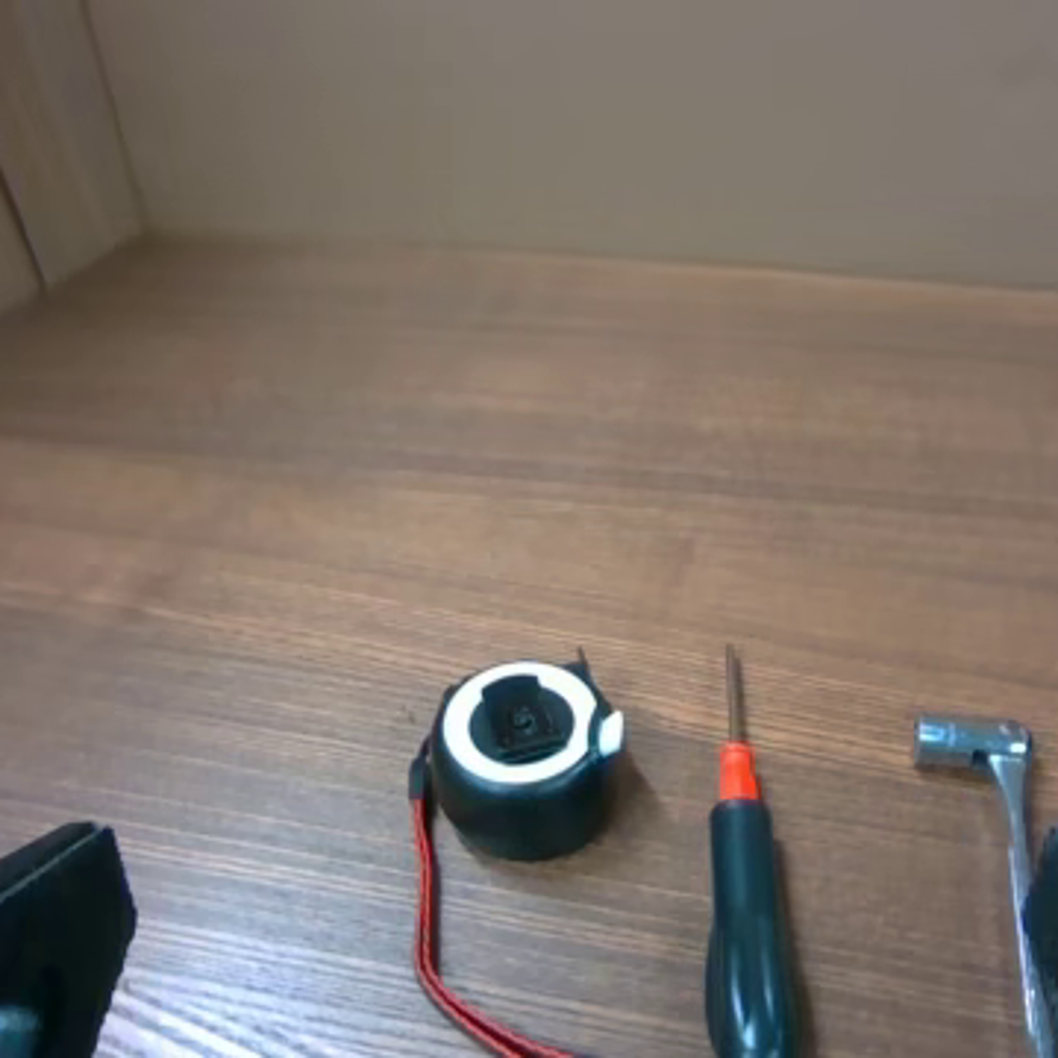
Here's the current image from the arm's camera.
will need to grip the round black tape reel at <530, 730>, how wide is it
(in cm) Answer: About 5.0 cm
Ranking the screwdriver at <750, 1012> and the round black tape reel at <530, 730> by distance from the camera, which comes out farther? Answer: The round black tape reel
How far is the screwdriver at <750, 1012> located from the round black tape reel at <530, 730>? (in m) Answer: About 0.094 m
